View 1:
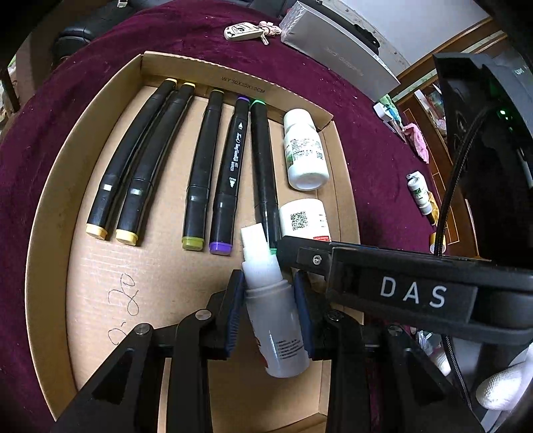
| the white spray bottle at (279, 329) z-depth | 10 centimeters |
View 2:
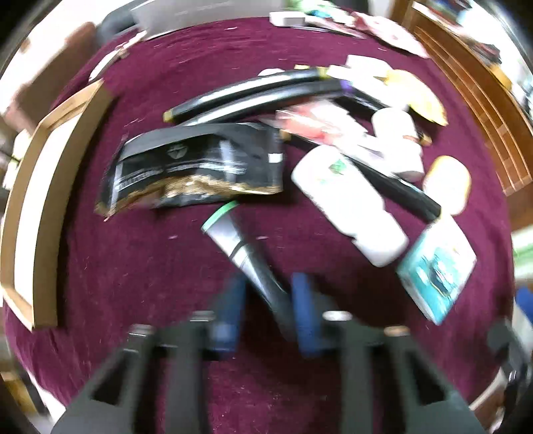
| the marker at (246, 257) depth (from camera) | 12 centimeters |
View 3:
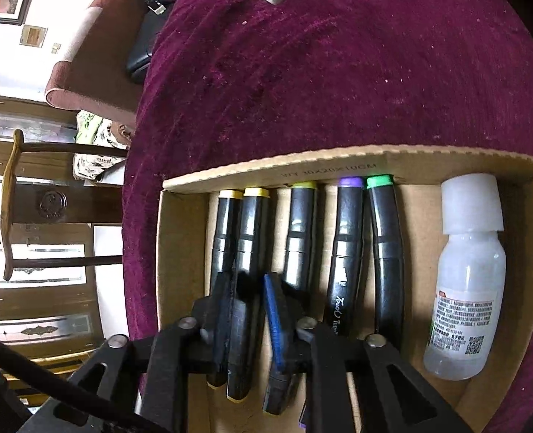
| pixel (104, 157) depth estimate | 151 centimeters |
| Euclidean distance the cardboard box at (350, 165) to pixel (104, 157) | 202 centimeters |
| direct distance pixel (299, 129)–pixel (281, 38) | 9 centimeters |
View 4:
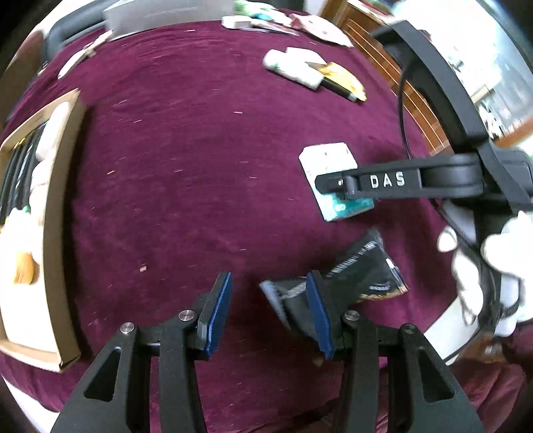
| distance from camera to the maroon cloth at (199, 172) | 18 centimeters |
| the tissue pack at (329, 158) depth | 19 centimeters |
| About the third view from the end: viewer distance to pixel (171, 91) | 18 centimeters |
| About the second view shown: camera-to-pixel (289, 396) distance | 10 centimeters |
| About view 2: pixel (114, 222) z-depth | 14 centimeters |
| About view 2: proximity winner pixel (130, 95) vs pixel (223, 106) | Pixel (223, 106) |
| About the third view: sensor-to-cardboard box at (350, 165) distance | 8 centimeters |
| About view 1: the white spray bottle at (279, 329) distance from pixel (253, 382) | 6 centimeters |
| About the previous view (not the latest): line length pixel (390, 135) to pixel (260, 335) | 14 centimeters |
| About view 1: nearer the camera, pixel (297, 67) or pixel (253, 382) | Pixel (253, 382) |
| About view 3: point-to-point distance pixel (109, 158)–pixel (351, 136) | 199 centimeters |
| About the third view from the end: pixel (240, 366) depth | 11 centimeters |
